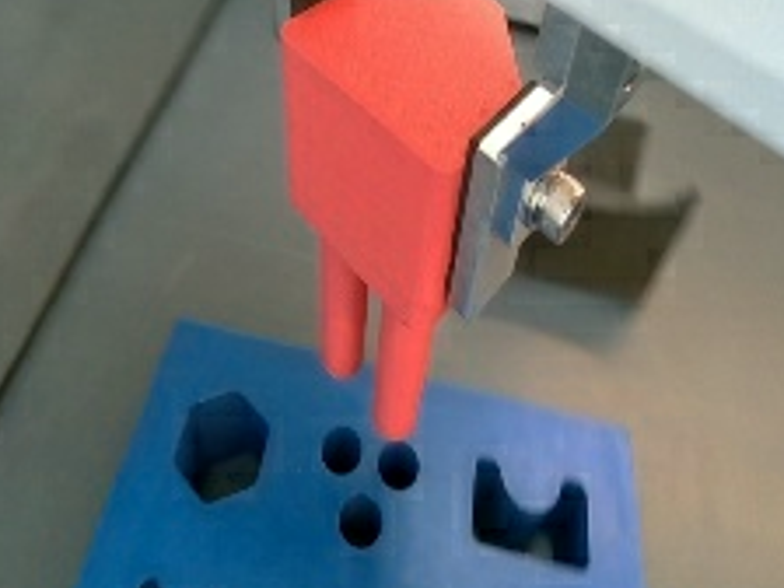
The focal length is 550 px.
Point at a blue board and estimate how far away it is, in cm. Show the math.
Pixel: (477, 575)
Endpoints: (96, 537), (638, 537)
Span in the image = 638 − 96 = 542 px
Physical span ≈ 23.3 cm
Depth = focal length × physical span ÷ span in the image = 550 × 23.3 ÷ 542 = 23.6 cm
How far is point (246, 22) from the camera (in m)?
0.496
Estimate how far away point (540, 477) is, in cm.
24.9
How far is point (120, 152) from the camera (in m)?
0.394
